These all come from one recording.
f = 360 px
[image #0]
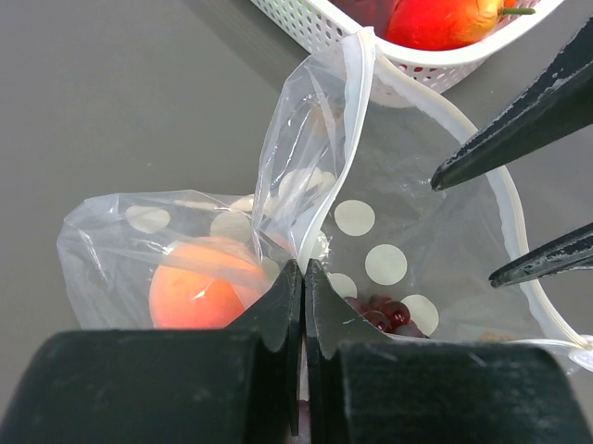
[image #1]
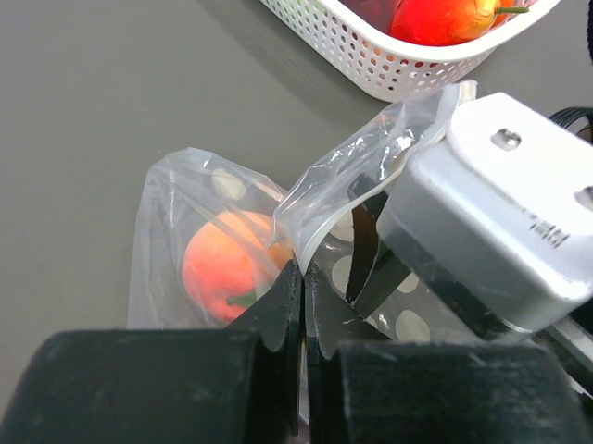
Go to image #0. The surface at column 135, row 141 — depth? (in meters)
0.316 meters.

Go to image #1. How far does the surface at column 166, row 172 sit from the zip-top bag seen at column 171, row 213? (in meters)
0.041 meters.

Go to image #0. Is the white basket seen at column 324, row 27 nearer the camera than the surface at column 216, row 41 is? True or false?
True.

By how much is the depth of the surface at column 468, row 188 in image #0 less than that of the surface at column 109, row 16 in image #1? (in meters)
0.095 meters.

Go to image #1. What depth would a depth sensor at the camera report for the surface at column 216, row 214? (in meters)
0.284 meters.

